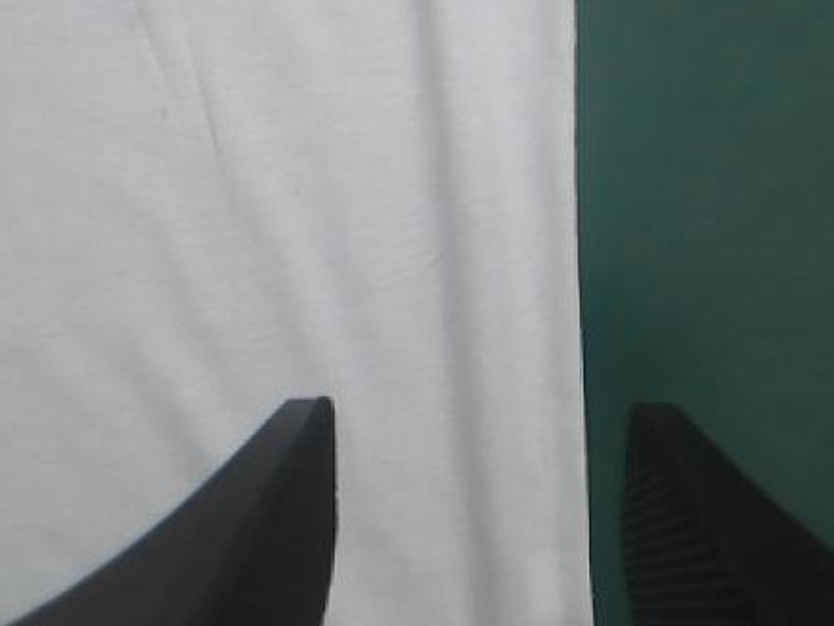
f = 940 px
Query: What about the fabric at pixel (217,71), within 100 mm of the jaw tips?
Result: nope
